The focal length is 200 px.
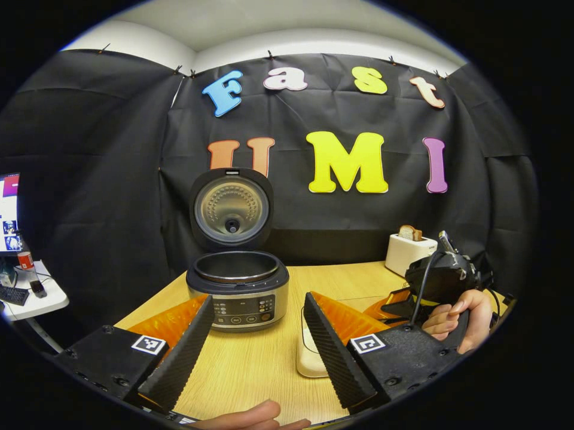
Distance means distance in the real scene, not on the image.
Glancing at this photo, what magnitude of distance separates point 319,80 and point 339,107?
0.21m

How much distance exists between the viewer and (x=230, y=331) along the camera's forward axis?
0.29 meters

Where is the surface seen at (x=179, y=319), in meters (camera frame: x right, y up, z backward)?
(-0.065, -0.076, -0.088)

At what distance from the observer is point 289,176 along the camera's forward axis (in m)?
0.76

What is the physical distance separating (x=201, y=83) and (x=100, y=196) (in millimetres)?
899

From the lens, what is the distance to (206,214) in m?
0.45

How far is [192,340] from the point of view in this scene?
75 millimetres

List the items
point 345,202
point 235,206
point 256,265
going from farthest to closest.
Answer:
point 345,202, point 235,206, point 256,265

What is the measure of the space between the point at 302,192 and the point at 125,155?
83.5 centimetres

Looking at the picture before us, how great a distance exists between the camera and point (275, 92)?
73.8cm

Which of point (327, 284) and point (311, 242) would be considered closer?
point (327, 284)

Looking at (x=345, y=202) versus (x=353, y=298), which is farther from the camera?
(x=345, y=202)

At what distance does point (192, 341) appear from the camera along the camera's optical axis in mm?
75

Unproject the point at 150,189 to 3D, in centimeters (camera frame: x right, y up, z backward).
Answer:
(-64.6, 14.2, -72.6)

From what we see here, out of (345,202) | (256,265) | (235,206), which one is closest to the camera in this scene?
(256,265)

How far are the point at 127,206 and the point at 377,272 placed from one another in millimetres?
1100

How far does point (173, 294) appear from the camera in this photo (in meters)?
0.43

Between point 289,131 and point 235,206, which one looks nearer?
point 235,206

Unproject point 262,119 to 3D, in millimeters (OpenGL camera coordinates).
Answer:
(-97, 499, -760)

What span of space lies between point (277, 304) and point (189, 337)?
0.861 ft

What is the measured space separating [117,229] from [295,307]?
0.79 metres

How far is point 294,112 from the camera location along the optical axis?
2.387 feet

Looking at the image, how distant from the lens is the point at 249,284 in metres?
0.30
